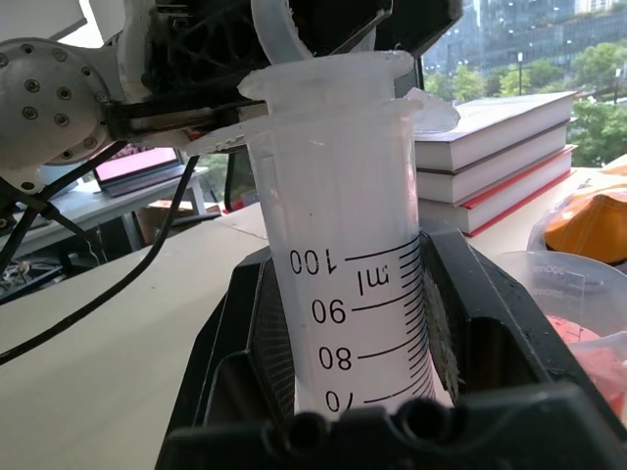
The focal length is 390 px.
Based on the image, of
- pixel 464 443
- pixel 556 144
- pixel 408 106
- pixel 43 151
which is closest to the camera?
pixel 464 443

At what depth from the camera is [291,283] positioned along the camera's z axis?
8.0cm

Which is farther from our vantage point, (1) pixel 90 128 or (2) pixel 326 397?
(1) pixel 90 128

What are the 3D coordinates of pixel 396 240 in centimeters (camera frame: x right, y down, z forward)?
(1.7, 0.2, 7.6)

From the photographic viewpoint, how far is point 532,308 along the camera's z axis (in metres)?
0.064

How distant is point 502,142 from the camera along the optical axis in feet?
1.431

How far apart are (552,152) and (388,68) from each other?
0.514m

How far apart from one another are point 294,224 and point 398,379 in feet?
0.132

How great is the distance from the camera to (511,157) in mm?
447

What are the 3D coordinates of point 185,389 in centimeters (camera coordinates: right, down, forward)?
(-1.9, 2.5, 6.0)

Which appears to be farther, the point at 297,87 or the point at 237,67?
the point at 237,67

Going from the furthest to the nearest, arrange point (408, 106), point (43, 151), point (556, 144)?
point (556, 144), point (43, 151), point (408, 106)

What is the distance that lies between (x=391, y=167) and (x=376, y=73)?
1.8 centimetres

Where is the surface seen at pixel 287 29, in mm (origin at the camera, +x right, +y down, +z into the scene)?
(-4, -43, 82)

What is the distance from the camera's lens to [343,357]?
81mm

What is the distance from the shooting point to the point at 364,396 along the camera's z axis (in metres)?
0.083

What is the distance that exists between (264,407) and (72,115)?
176mm

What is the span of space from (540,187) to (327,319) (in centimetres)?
51.4

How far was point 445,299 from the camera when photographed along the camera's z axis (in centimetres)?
7.1

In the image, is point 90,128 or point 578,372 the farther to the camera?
point 90,128

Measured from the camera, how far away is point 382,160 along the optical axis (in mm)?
73

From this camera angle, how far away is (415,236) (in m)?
0.081

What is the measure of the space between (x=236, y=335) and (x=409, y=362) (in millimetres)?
40
